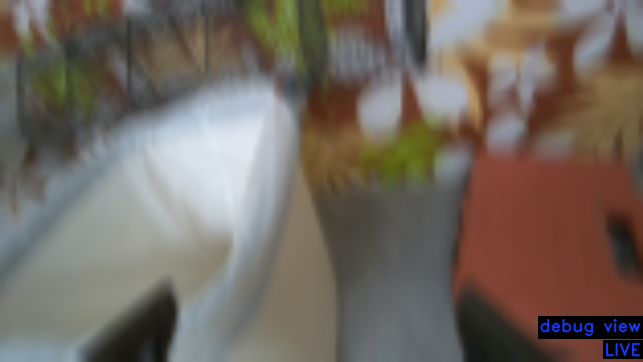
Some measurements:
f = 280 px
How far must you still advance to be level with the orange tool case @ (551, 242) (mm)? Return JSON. {"answer_mm": 193}
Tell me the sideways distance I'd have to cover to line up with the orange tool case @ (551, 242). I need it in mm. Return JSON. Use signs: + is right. {"right_mm": 292}
